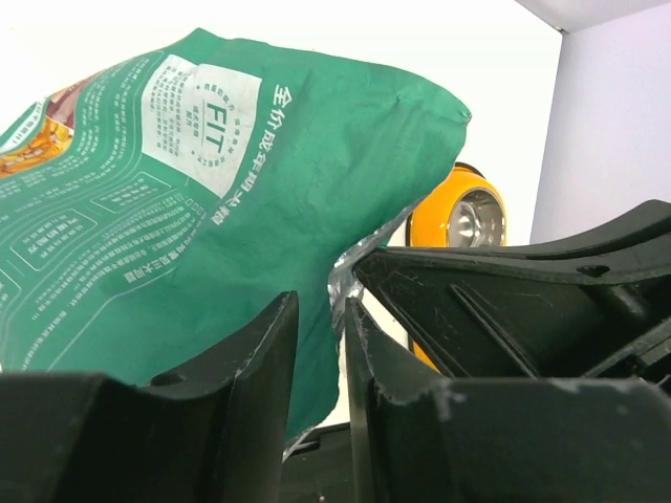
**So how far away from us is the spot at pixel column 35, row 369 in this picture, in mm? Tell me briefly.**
About 150mm from the camera.

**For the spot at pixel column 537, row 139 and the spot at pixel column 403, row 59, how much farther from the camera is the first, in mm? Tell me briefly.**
About 208mm further away.

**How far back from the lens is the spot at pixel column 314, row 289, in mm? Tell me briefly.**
154mm.

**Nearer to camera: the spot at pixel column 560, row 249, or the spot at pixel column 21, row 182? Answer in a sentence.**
Pretty sure it's the spot at pixel column 560, row 249.

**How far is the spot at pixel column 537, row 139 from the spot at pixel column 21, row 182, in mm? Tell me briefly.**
Looks like 818mm.

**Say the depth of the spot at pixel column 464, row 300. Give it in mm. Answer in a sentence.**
The spot at pixel column 464, row 300 sits about 144mm away.

